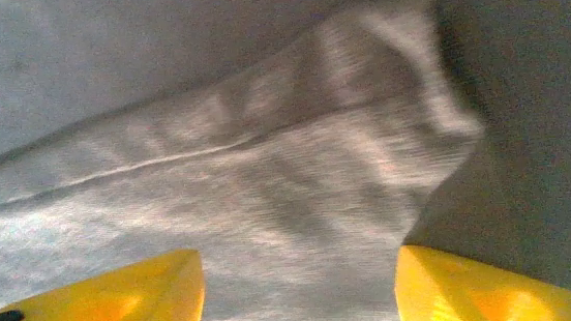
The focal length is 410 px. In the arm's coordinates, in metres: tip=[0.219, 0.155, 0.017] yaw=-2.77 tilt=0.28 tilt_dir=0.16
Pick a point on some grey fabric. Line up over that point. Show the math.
Grey fabric: at (296, 169)
Spot straight below the gripper: (310, 238)
Error right in the picture ≈ -0.003 m
Error up in the picture ≈ 0.020 m
Picture right, in the arm's axes = (cos(yaw), sin(yaw)) = (cos(-2.77), sin(-2.77)) = (-0.932, -0.363)
Picture up, in the arm's axes = (-sin(yaw), cos(yaw)) = (0.363, -0.932)
Move = error right · picture right + error up · picture up = -0.003 · (-0.932, -0.363) + 0.020 · (0.363, -0.932) = (0.010, -0.018) m
Goal = tip + move = (0.219, 0.155) + (0.010, -0.018) = (0.229, 0.137) m
Distance to move = √(0.010² + (-0.018)²) = 0.021 m
Lined up already (within 0.02 m)? 0.021 ≥ 0.02, so no
